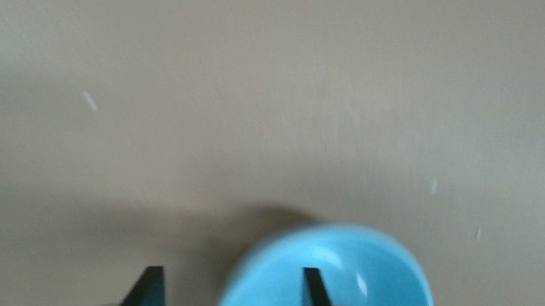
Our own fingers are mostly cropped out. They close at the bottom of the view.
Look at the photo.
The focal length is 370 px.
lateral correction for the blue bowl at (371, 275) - right
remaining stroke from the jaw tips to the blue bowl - 7.3 cm
